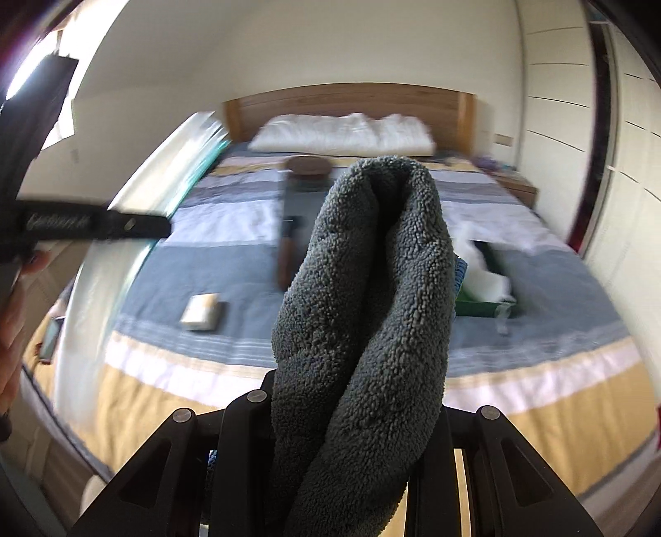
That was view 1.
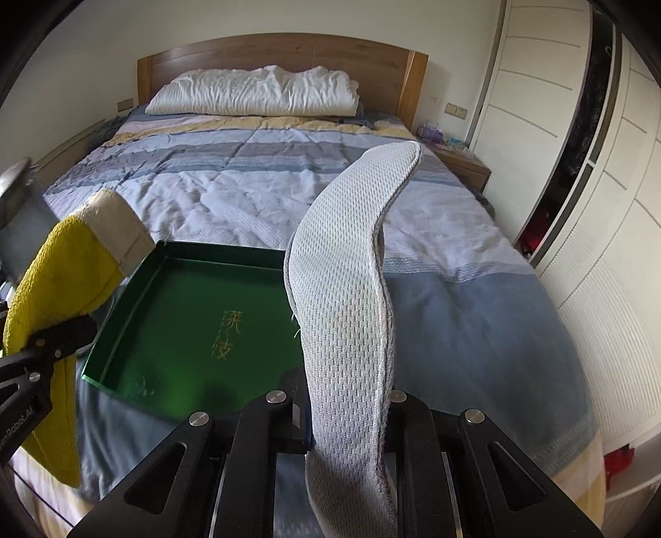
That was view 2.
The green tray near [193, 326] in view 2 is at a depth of 0.255 meters.
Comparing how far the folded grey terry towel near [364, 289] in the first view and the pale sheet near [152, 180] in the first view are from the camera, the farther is the pale sheet.
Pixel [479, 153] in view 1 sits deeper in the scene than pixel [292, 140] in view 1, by 0.285 meters.
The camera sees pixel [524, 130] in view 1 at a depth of 1.278 meters.
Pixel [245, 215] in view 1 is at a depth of 0.776 meters.
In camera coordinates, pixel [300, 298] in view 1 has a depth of 0.069 meters.
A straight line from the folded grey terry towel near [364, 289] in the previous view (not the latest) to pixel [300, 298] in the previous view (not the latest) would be 0.018 meters long.
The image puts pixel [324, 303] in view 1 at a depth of 0.067 meters.
